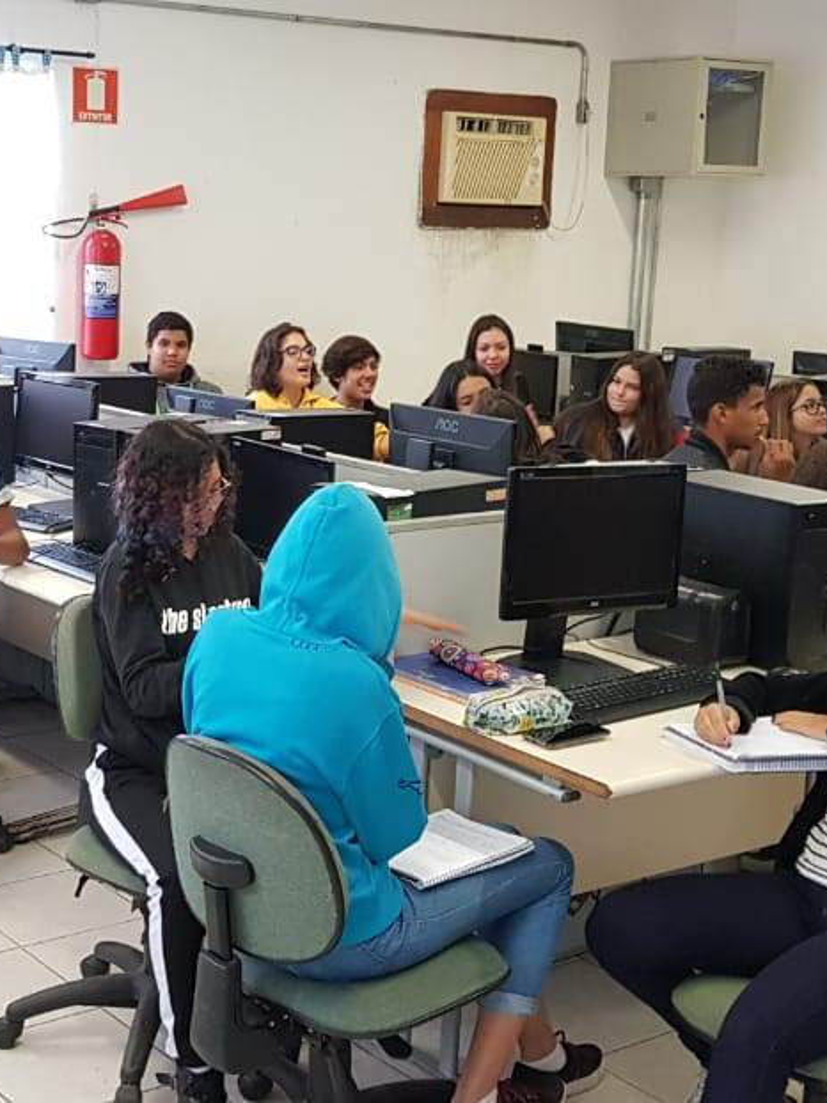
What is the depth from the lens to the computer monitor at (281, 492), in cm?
377.1
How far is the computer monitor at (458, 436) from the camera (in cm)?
411.7
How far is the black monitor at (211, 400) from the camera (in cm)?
488.3
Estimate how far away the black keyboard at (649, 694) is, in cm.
302.5
